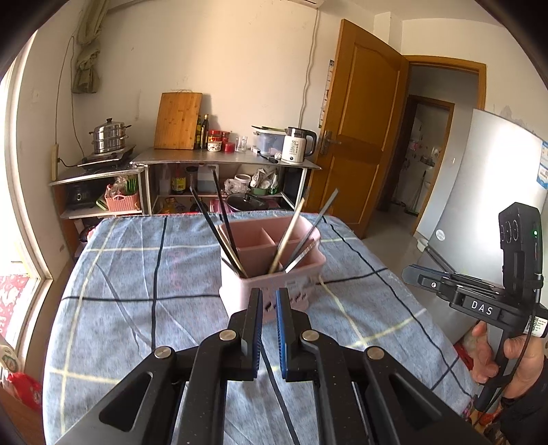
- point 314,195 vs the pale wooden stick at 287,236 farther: Point 314,195.
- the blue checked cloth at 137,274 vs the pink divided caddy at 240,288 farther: The blue checked cloth.
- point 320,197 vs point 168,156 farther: Point 320,197.
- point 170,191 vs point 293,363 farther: Point 170,191.
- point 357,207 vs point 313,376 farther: Point 357,207.
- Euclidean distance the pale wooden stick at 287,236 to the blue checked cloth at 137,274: 30.5 cm.
